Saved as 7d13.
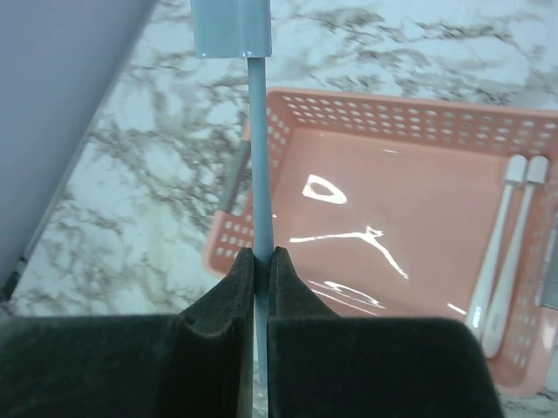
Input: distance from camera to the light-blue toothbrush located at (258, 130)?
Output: 114 mm
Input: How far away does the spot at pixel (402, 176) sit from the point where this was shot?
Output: 371 mm
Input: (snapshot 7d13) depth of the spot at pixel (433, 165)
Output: 360 mm
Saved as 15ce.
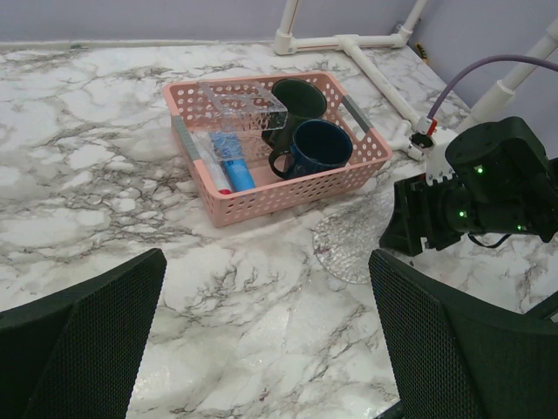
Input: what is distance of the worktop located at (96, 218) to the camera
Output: 429 mm
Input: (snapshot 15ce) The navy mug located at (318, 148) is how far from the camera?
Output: 537 mm
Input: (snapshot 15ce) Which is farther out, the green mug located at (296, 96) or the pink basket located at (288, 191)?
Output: The green mug
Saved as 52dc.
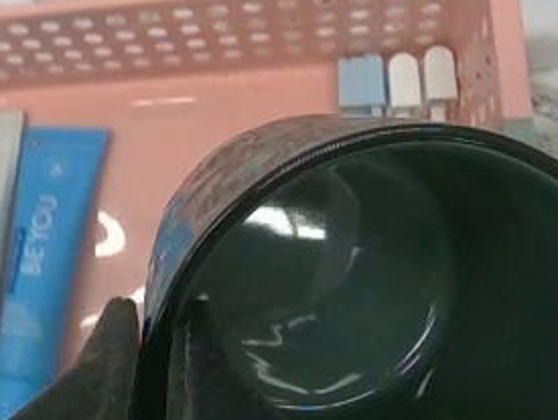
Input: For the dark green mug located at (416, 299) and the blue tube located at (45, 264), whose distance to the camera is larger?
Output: The blue tube
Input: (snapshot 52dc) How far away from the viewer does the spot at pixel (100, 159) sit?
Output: 393 mm
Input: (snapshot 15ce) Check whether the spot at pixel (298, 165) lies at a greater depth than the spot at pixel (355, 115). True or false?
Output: False
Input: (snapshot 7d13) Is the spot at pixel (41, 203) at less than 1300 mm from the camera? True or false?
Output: True
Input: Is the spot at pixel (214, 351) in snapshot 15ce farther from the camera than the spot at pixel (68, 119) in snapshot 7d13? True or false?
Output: False
